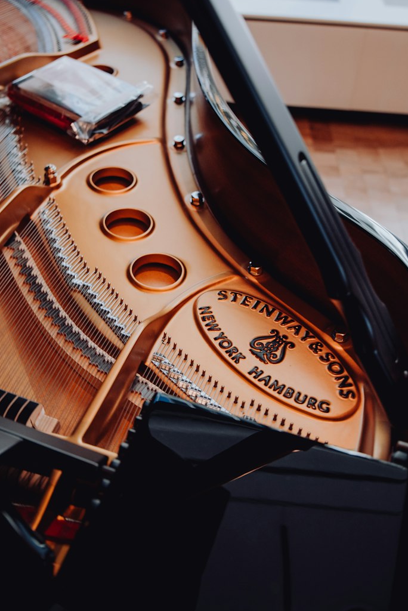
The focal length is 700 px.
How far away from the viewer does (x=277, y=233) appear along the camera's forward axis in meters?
2.02

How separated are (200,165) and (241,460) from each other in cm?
124

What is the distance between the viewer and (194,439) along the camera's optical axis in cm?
145

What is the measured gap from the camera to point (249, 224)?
2.11 m

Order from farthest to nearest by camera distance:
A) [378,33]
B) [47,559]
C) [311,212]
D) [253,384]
[378,33] > [253,384] > [311,212] > [47,559]

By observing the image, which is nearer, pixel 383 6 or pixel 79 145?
pixel 79 145

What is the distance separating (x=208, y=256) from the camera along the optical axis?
2.11 meters

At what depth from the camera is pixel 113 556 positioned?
1261 millimetres

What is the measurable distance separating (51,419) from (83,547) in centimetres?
41

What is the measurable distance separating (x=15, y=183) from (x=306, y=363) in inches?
45.5

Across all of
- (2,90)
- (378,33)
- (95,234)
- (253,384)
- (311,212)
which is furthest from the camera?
(378,33)

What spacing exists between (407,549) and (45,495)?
0.68m

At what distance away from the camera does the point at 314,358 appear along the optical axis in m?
1.85

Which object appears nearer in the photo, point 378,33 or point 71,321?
point 71,321

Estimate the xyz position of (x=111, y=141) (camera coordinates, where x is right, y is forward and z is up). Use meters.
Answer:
(-0.34, 2.54, 0.61)

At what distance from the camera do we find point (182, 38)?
3.09 meters

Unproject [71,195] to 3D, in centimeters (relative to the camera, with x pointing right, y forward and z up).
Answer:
(-44, 228, 37)

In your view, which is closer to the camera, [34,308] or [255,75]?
[255,75]

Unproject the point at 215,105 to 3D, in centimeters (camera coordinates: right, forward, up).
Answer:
(4, 223, 65)

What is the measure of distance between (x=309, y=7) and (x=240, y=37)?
3121mm

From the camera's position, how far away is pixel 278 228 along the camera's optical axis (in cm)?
201

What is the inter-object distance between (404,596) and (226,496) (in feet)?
1.13

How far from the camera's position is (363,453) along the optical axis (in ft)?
5.18
